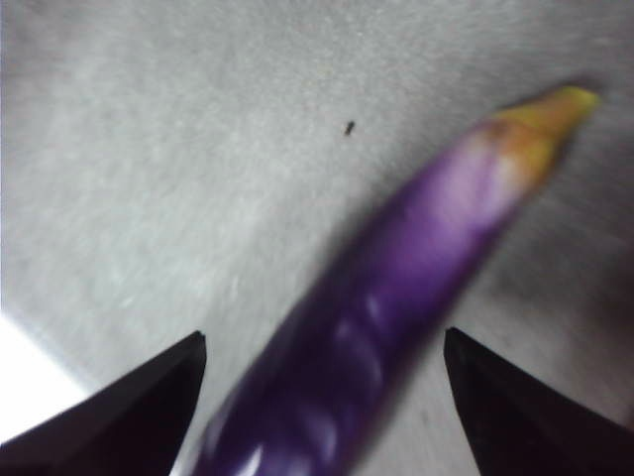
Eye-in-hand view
[request] Say the move that gets the fingers lined up with the eggplant near (x=396, y=297).
A: left 0.020m, up 0.007m B: right 0.020m, up 0.007m
[reply] B
[request] How far back from the lens is the eggplant near (x=396, y=297)?
A: 0.132m B: 0.062m
[reply] A
